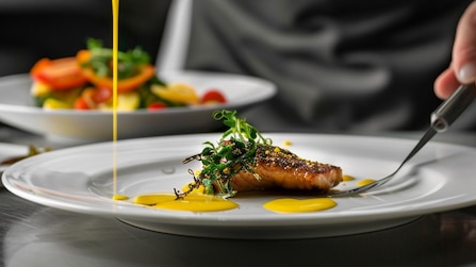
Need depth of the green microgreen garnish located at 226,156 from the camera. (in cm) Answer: 82.4
